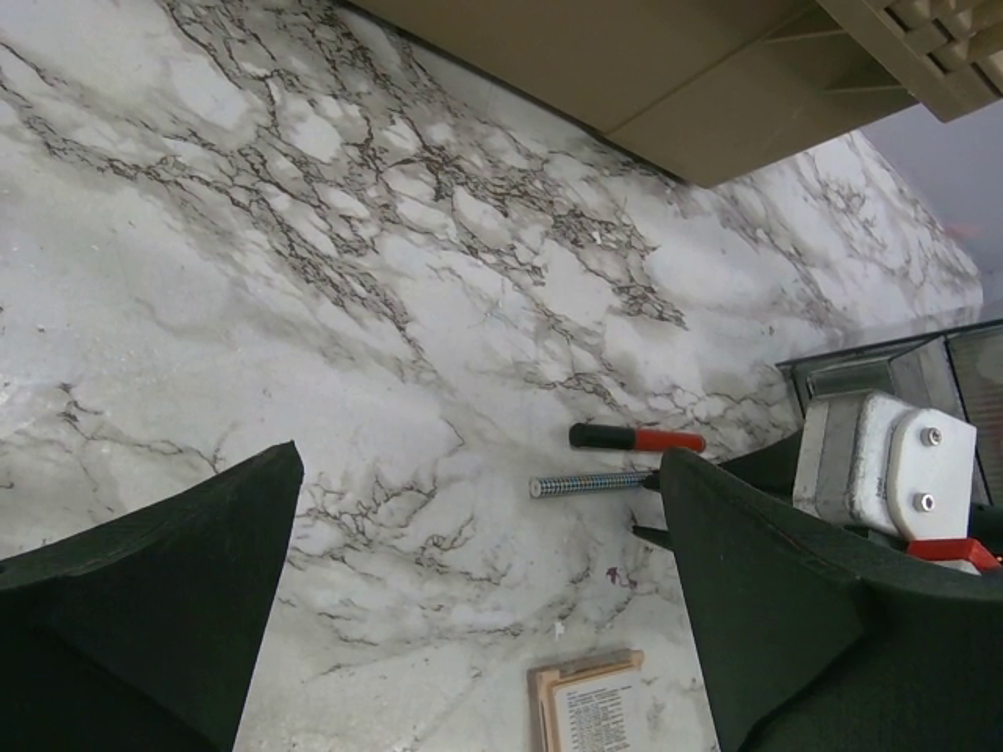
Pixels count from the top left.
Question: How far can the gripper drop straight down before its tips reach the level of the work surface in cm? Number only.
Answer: 12.6

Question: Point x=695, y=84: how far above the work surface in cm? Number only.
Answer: 7.7

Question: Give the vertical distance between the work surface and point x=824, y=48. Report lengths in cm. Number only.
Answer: 13.5

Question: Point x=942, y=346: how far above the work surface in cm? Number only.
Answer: 10.9

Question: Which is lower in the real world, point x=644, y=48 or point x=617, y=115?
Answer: point x=617, y=115

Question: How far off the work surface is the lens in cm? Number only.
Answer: 25.2

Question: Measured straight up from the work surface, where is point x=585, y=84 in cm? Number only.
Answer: 3.8

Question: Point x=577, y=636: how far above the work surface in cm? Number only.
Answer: 0.0

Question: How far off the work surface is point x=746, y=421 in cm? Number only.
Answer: 0.0

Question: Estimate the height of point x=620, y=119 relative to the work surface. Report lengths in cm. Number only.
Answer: 2.8

